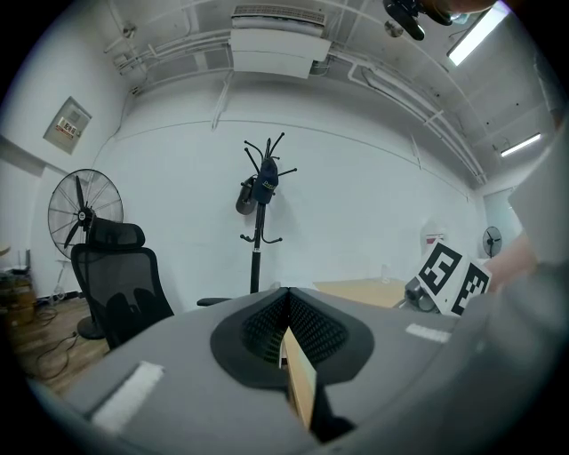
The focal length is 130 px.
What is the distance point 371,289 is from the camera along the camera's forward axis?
28.80 inches

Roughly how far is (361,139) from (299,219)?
3.841 ft

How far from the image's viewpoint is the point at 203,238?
0.863 metres

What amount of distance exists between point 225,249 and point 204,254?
0.165 metres

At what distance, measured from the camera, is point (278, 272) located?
906 mm

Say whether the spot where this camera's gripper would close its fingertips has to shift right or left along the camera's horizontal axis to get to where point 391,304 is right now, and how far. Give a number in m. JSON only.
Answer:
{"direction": "right", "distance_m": 0.490}

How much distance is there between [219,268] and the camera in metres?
0.853

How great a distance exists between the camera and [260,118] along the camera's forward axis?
1.066 m

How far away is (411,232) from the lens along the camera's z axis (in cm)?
113.7

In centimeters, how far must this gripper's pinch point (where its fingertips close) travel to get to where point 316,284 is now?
84.2

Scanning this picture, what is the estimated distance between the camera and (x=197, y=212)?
87.9cm

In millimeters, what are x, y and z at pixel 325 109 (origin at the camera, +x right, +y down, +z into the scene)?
(439, -1307, 1208)

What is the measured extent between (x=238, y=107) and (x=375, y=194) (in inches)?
63.41

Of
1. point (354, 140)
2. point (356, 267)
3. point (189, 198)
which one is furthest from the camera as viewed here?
point (354, 140)

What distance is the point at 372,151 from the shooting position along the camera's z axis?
120.0 centimetres

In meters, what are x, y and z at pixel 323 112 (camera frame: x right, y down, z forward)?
(0.398, -1.242, 1.192)

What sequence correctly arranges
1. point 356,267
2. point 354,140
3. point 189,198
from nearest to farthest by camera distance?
point 189,198
point 356,267
point 354,140

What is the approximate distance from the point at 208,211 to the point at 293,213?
62.7 cm

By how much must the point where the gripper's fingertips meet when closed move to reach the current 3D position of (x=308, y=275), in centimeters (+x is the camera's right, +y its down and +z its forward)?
(14.5, 31.5, 82.0)

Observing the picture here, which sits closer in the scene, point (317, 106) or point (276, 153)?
point (276, 153)

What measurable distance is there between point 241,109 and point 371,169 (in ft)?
4.688

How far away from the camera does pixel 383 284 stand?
0.792m

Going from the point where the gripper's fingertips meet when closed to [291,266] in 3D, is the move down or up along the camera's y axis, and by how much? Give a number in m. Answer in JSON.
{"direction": "down", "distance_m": 0.237}

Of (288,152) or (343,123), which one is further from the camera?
(343,123)

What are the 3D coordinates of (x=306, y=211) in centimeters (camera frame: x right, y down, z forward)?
(14.5, -10.6, 99.5)

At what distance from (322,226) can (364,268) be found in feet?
1.697

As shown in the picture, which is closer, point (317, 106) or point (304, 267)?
point (304, 267)
